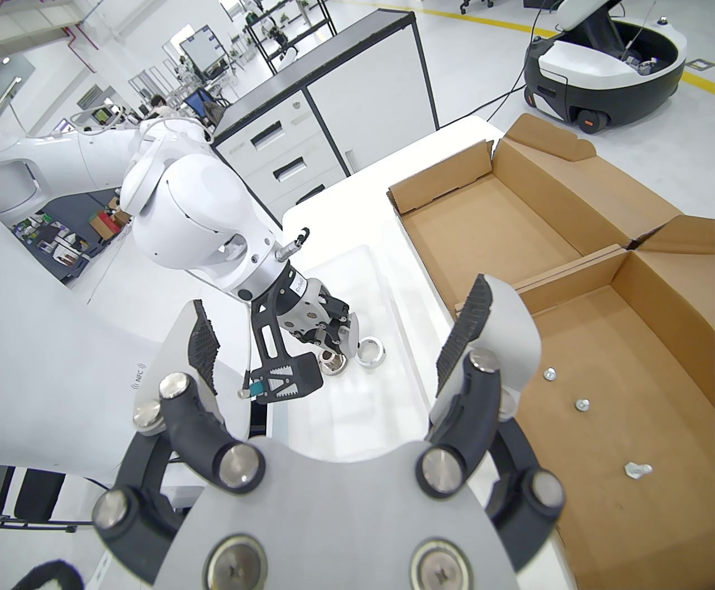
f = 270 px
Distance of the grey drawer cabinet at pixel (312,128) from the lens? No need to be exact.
Approximately 93 cm.
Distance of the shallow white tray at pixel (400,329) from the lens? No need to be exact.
Approximately 43 cm.
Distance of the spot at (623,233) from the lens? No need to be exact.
Approximately 30 cm.
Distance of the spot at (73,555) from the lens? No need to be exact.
Approximately 125 cm.
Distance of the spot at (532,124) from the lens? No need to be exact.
Approximately 49 cm.
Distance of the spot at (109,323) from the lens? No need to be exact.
Approximately 40 cm.
